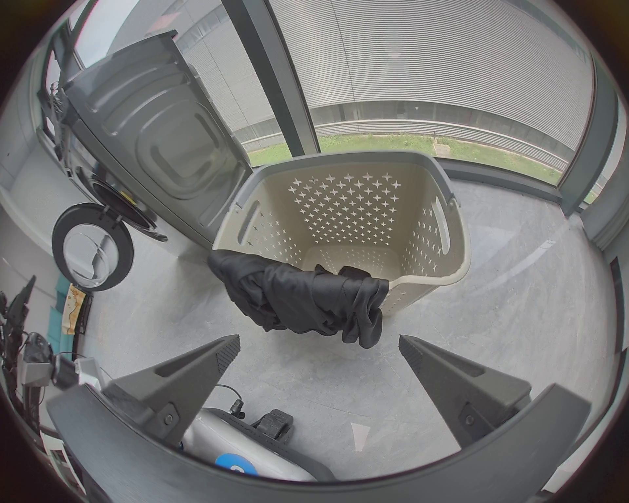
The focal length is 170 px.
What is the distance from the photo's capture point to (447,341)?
36.7cm

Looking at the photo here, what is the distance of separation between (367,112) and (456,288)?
73.1 cm

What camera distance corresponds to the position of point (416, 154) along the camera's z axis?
25.2 cm

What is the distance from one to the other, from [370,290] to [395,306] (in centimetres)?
14.7

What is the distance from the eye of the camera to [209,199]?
48.1cm

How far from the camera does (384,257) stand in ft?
1.753

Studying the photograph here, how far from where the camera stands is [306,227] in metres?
0.524

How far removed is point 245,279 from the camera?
0.751 ft

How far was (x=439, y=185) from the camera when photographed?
0.742ft

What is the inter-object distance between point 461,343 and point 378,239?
40.4 centimetres

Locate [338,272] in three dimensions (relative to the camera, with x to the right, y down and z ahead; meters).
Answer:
(0.078, 0.070, 0.549)

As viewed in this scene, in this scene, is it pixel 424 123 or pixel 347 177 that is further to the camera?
pixel 424 123

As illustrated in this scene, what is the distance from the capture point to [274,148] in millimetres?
809

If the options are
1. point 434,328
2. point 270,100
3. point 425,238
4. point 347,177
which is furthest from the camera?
point 270,100

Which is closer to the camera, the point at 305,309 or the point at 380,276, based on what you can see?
the point at 305,309

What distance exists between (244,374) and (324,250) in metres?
0.517

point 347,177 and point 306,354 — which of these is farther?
point 306,354

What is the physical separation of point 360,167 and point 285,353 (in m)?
0.548

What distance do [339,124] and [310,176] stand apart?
493mm

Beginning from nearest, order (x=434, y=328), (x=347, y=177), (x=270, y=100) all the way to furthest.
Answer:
(x=347, y=177) < (x=434, y=328) < (x=270, y=100)

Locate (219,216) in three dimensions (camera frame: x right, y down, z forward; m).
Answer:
(-0.325, -0.117, 0.531)

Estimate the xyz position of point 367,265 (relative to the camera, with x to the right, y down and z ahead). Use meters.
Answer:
(0.171, 0.049, 0.542)

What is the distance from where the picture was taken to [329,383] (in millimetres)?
405
